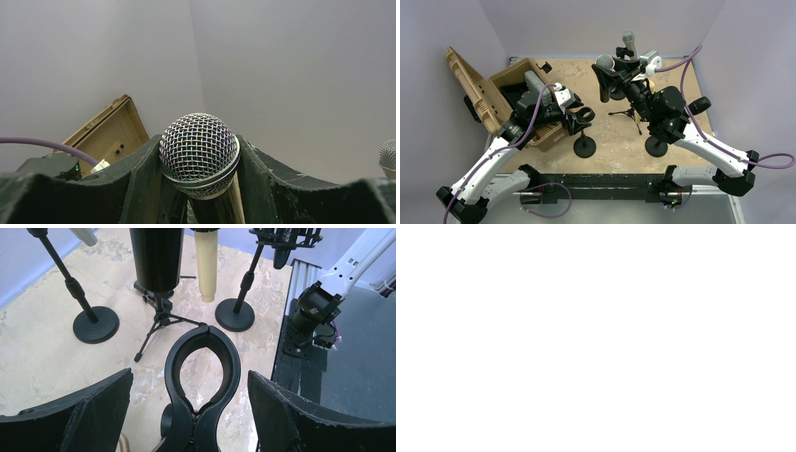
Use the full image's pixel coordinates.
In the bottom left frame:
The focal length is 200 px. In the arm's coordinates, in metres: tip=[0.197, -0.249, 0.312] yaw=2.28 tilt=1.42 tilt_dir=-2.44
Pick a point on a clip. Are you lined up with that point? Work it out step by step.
Clip: at (201, 363)
Spot straight below the gripper: (190, 374)
Gap right in the picture ≈ 0.025 m
Gap up in the picture ≈ 0.160 m
Picture right, in the arm's axes = (cos(yaw), sin(yaw)) = (cos(2.28), sin(2.28)) = (-0.651, 0.759)
Picture up, in the arm's axes = (-sin(yaw), cos(yaw)) = (-0.759, -0.651)
Move = gap right × picture right + gap up × picture up = 0.025 × (-0.651, 0.759) + 0.160 × (-0.759, -0.651) = (-0.138, -0.085) m
Goal = tip + move = (0.197, -0.249) + (-0.138, -0.085) = (0.059, -0.334) m
Distance to move = √((-0.138)² + (-0.085)²) = 0.162 m
Lined up (within 0.02 m)? 0.162 ≥ 0.02, so no
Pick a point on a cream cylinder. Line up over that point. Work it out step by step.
Cream cylinder: at (206, 265)
Spot straight below the gripper: (190, 374)
Gap right in the picture ≈ 0.020 m
Gap up in the picture ≈ 0.209 m
Picture right, in the arm's axes = (cos(yaw), sin(yaw)) = (cos(2.28), sin(2.28)) = (-0.651, 0.759)
Picture up, in the arm's axes = (-sin(yaw), cos(yaw)) = (-0.759, -0.651)
Move = gap right × picture right + gap up × picture up = 0.020 × (-0.651, 0.759) + 0.209 × (-0.759, -0.651) = (-0.172, -0.121) m
Goal = tip + move = (0.197, -0.249) + (-0.172, -0.121) = (0.025, -0.370) m
Distance to move = √((-0.172)² + (-0.121)²) = 0.210 m
Already lined up (within 0.02 m)? 0.210 ≥ 0.02, so no
